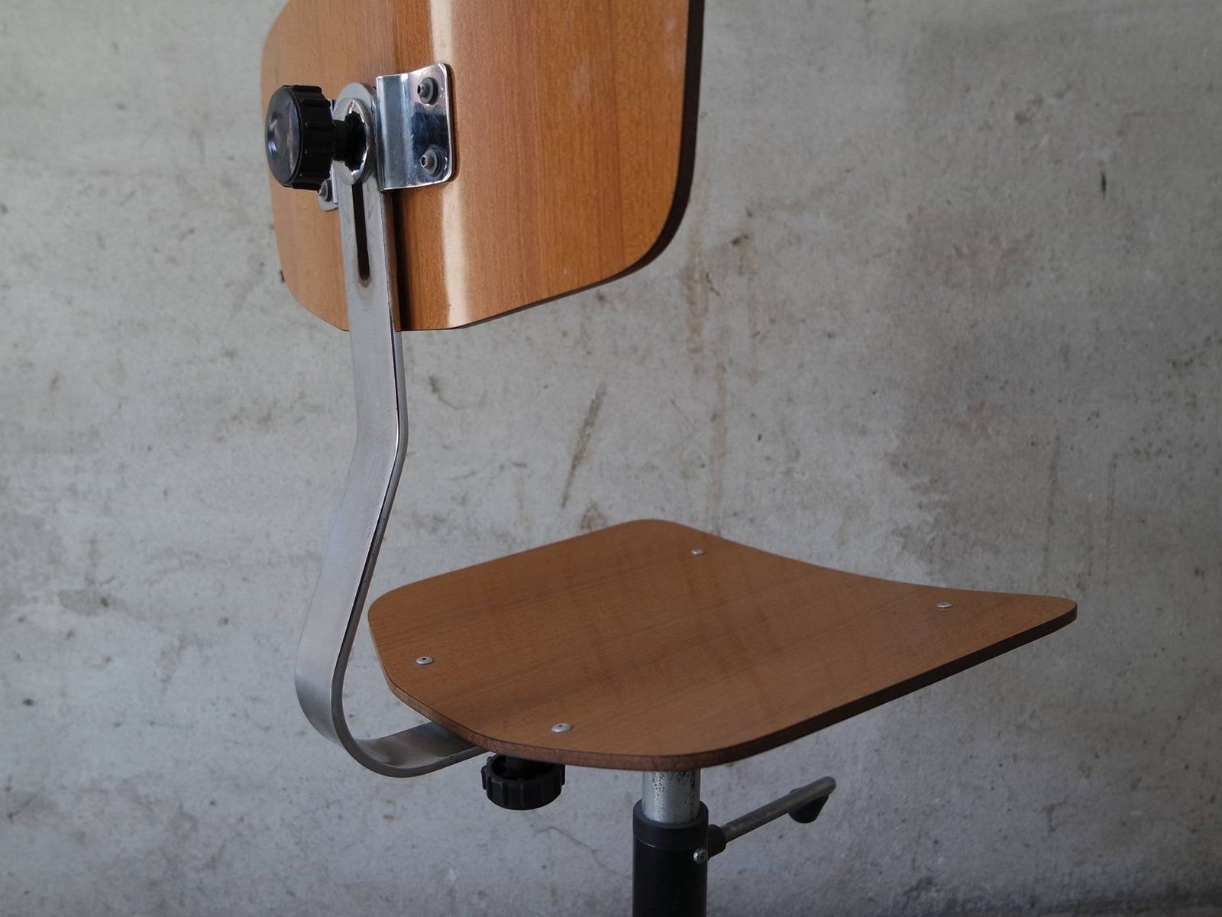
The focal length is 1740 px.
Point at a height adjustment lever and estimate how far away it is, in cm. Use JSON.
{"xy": [773, 811], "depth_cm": 107.1}
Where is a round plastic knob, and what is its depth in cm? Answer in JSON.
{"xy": [301, 137], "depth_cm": 85.4}
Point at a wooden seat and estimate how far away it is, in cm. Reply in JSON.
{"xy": [677, 648], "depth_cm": 98.6}
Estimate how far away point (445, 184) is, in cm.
83.9
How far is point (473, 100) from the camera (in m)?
0.812
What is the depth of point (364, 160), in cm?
86.8
